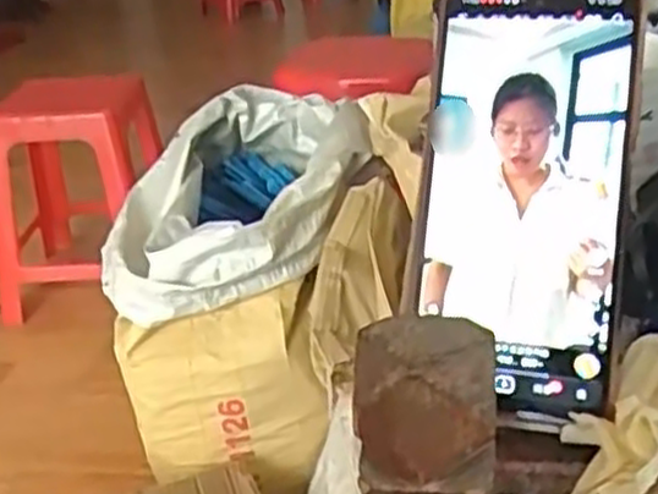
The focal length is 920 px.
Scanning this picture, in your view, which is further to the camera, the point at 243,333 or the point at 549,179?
the point at 243,333

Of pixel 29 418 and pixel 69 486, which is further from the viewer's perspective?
pixel 29 418

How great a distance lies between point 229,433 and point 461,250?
78.2 cm

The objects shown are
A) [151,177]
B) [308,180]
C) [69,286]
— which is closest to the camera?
[308,180]

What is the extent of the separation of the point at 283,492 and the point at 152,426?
0.580 ft

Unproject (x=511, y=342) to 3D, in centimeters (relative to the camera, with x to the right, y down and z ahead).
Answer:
(6.8, 3.6, 34.3)

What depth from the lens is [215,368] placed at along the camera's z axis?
106.0cm

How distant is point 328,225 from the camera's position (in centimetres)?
104.1

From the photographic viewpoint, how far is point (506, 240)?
1.145 ft

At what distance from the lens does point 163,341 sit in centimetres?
108.0

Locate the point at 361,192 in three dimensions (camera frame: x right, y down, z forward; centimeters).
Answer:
(3.7, -6.2, 105.1)

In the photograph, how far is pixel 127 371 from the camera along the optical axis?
110.3 cm

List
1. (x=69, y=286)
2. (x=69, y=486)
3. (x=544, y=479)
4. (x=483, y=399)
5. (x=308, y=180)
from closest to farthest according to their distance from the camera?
(x=483, y=399) → (x=544, y=479) → (x=308, y=180) → (x=69, y=486) → (x=69, y=286)

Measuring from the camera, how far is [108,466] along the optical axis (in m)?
1.548

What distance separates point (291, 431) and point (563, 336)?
0.790m

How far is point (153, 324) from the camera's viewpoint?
1066 mm

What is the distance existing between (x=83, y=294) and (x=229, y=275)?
116.4 cm

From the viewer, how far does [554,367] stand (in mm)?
340

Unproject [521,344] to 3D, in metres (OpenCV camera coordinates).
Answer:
(0.071, 0.036, 0.343)

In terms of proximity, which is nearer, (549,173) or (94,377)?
(549,173)

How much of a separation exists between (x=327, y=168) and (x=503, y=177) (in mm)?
720

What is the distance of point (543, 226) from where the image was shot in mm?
345

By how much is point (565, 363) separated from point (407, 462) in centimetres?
8.4
